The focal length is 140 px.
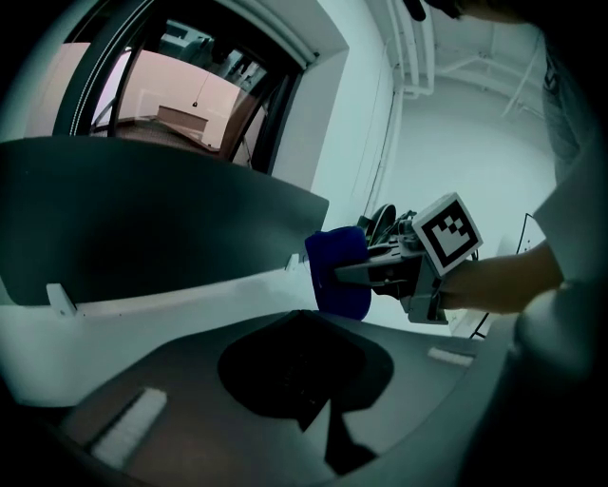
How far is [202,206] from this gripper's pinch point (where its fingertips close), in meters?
0.219

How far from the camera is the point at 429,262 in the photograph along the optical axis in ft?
0.401

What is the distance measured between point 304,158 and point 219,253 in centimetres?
46.9

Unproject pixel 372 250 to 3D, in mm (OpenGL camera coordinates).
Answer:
(118, -16, -222)

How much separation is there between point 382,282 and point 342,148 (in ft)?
2.141

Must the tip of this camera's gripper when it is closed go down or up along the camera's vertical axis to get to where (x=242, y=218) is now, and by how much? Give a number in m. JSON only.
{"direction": "up", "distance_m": 0.098}

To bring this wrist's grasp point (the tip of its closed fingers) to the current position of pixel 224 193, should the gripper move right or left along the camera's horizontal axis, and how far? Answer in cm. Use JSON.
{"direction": "left", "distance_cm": 13.9}

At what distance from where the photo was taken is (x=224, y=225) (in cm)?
24.4

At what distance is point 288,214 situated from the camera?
360 millimetres

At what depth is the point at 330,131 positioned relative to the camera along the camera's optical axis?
46.5cm

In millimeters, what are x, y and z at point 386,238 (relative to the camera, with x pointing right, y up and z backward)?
(588, 19, -913)

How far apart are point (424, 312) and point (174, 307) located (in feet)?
1.282

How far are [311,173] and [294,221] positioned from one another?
238mm

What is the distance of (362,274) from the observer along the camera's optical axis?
17.3cm

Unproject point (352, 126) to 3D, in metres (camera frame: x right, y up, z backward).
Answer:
(0.260, 0.580, -0.592)

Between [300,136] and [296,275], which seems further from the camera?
[300,136]

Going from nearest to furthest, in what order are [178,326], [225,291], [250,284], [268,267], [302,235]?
[178,326]
[225,291]
[250,284]
[268,267]
[302,235]

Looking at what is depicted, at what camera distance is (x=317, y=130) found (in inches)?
18.52

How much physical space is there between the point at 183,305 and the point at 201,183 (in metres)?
0.219

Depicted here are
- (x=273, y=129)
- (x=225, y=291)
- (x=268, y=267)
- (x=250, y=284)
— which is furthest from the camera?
(x=273, y=129)

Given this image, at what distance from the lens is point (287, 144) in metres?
0.564

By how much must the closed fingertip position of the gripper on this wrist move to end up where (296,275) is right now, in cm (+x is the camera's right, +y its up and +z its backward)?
(-2.3, -5.6, -33.9)

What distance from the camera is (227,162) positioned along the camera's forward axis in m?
0.203

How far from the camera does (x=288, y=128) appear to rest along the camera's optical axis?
553 mm

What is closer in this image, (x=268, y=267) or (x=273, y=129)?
(x=268, y=267)

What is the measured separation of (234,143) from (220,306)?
2.862 ft
